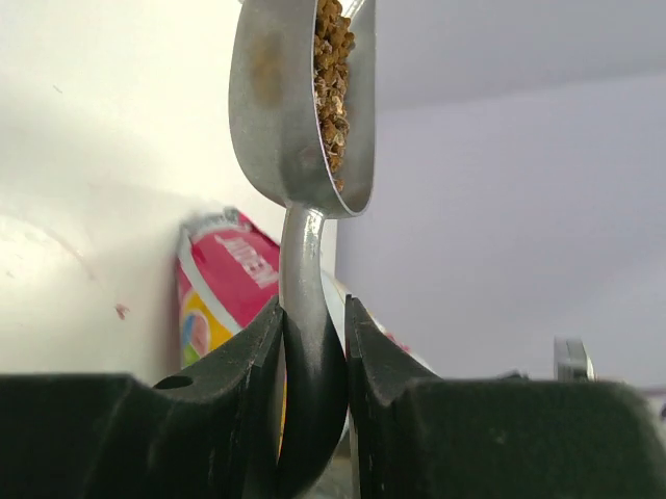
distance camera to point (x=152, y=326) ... 456 mm
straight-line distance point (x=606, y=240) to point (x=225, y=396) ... 903 mm
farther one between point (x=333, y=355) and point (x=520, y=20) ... Point (x=520, y=20)
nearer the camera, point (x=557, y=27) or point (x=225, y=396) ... Point (x=225, y=396)
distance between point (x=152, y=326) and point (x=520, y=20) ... 738 mm
